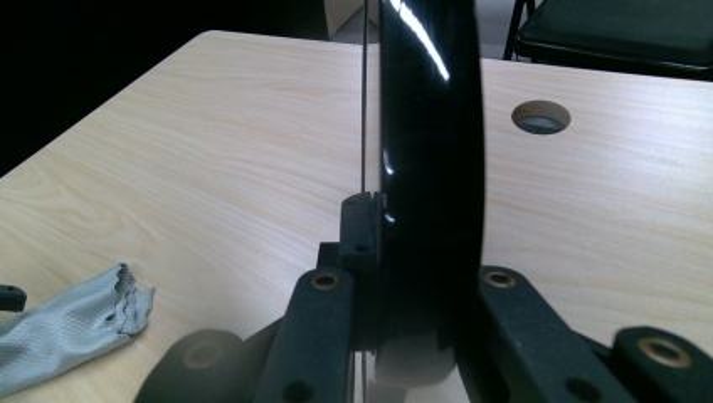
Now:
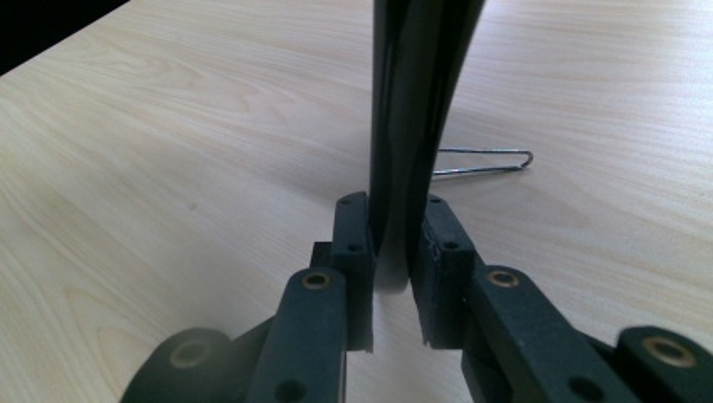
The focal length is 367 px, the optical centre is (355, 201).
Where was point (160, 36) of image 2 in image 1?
[114, 175]
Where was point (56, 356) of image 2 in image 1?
out of view
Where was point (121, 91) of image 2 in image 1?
[72, 255]
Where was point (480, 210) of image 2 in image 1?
out of view
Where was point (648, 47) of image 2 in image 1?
[589, 234]
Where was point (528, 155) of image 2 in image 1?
hidden
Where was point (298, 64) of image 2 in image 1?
[253, 231]
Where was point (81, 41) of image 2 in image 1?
[32, 175]
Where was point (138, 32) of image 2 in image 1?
[92, 168]
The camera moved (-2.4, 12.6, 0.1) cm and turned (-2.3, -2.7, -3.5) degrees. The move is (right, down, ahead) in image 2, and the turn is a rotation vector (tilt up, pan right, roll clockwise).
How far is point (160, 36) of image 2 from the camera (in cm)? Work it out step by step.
Match in image 1: (114, 175)
Lens distortion: small
With the camera's turn undone = (114, 175) rotated by (2.3, 2.7, 3.5) degrees = (139, 147)
Disparity in y = 147 − 36 = 111 px
Pixels from centre = 147 − 201 = -54 px
Depth = (focal length × move down − pixels from centre × move ahead) / disparity = (367 × 12.6 − (-54) × 0.1) / 111 = (4624.2 − (-5.4)) / 111 = 4629.6 / 111 = 41.7 cm
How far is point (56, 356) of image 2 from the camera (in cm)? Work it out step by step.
Match in image 1: out of view, so can't triangulate
Depth ≈ 18.5 cm
